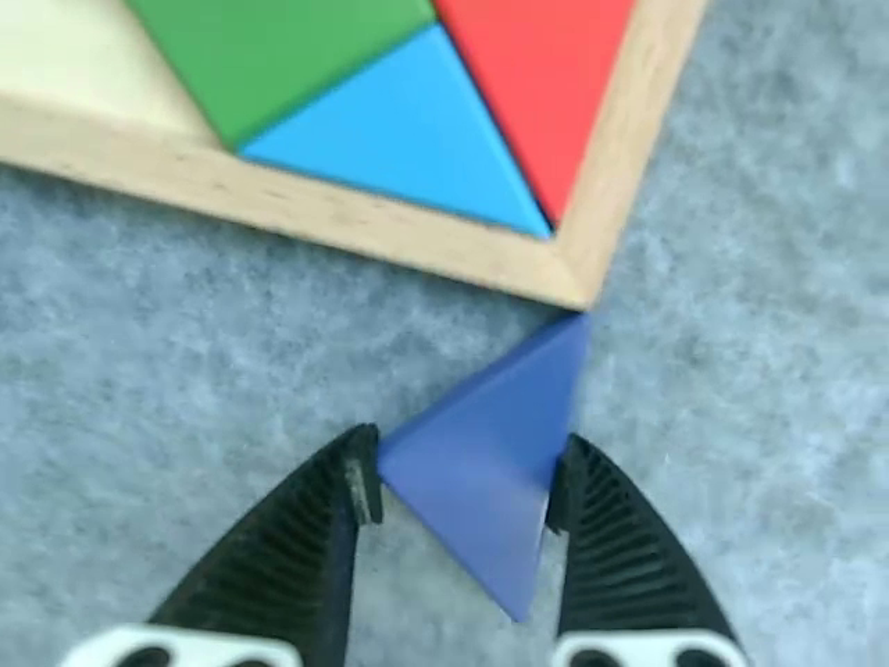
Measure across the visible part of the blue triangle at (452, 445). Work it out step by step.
Actual size ≈ 2.9 cm
Endpoints: (394, 433), (554, 468)
Size in pixels = sqrt((554 - 394)^2 + (468 - 433)^2) = 164 px
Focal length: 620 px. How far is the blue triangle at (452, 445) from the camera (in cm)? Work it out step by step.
Depth = focal length * actual size / size in pixels = 620 * 2.9 / 164 = 11.0 cm
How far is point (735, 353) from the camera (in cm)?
11.1
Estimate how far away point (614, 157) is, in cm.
9.1
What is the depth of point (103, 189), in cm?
10.2
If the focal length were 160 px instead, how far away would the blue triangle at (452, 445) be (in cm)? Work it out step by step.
Depth = focal length * actual size / size in pixels = 160 * 2.9 / 164 = 2.8 cm
